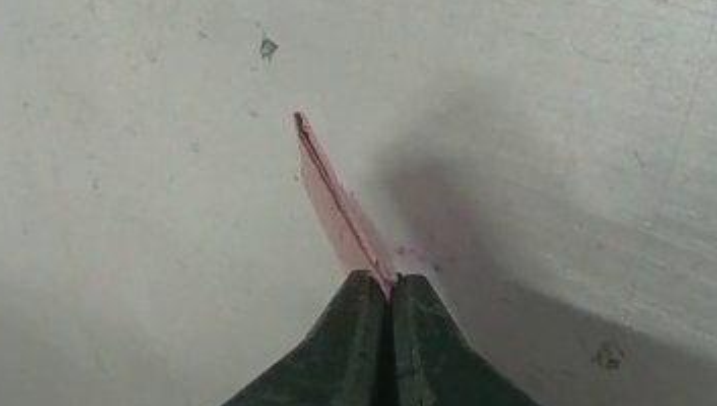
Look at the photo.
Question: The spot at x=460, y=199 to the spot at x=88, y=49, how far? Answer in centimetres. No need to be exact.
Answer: about 12 cm

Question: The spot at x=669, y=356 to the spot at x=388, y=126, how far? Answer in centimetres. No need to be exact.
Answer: about 7 cm

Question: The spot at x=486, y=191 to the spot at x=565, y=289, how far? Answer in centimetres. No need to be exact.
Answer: about 2 cm

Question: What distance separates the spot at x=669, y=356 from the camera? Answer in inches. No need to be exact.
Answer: about 6 in

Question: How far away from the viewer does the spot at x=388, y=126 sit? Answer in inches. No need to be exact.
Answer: about 7 in

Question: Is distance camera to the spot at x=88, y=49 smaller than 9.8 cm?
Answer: no

